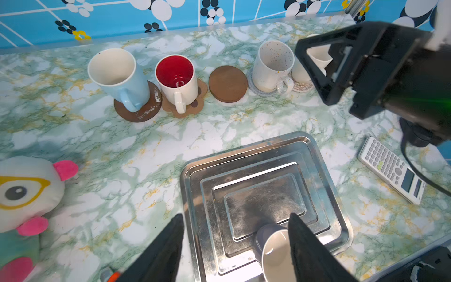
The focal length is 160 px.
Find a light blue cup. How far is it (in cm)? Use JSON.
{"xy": [114, 72], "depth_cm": 34.5}
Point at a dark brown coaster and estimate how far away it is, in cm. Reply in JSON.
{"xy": [227, 80], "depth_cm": 44.8}
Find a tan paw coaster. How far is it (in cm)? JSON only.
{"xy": [195, 107], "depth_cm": 41.8}
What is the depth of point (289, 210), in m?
0.36
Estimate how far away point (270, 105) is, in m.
0.45
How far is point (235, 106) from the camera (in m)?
0.44
